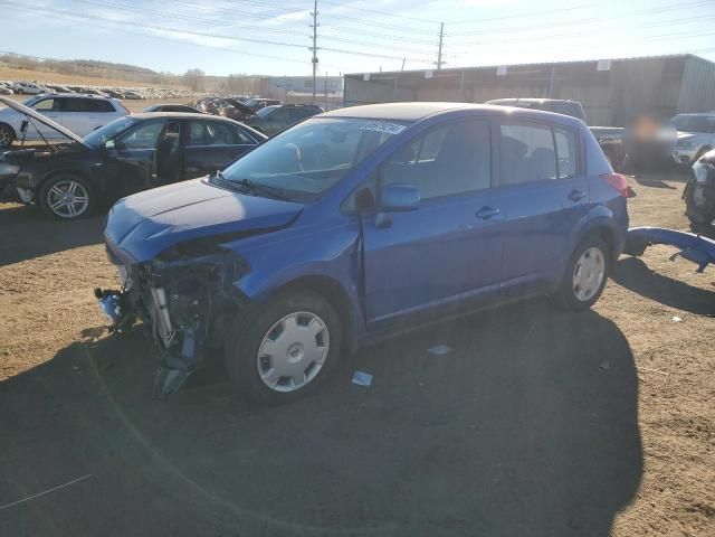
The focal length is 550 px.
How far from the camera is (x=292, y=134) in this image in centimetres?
448

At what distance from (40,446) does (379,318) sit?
2068 millimetres

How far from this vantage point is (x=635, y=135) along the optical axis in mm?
16438

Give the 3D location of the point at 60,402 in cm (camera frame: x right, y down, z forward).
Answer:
(-182, 82, 335)

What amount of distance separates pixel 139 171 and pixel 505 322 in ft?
20.0

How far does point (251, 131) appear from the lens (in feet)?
30.7

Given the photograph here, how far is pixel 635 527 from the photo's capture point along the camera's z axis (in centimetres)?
253

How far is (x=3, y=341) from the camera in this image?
161 inches

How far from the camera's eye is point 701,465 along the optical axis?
9.82ft

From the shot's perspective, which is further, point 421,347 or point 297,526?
point 421,347

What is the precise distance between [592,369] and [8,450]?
148 inches

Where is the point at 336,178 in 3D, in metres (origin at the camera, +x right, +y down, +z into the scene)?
(-0.13, -0.58, 3.53)

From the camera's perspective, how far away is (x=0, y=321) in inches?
175

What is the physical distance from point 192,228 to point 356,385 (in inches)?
58.9

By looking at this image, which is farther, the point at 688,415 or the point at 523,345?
the point at 523,345

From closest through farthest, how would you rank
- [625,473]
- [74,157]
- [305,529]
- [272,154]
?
[305,529], [625,473], [272,154], [74,157]

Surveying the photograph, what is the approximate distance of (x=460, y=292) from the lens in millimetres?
4000

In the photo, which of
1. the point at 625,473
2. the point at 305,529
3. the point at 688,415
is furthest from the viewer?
the point at 688,415

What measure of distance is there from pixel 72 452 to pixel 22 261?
4003mm

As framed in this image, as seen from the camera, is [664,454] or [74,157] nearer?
[664,454]

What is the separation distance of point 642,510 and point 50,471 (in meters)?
2.92

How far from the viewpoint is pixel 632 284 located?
6.02 m

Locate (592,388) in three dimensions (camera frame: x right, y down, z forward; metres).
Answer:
(1.62, 0.83, 3.76)
